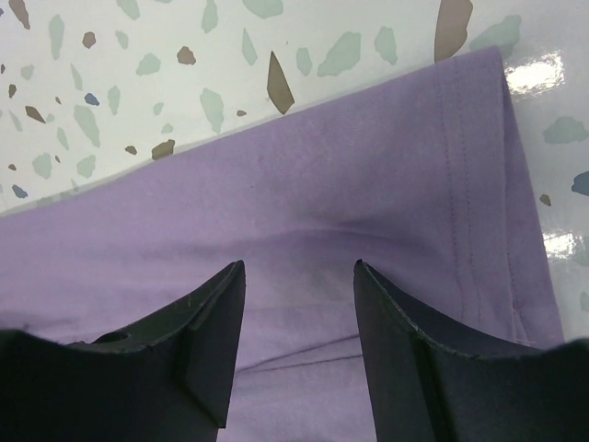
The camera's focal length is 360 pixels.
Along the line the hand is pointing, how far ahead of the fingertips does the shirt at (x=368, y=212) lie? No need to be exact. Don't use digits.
twenty-eight millimetres
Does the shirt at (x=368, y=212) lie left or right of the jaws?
right
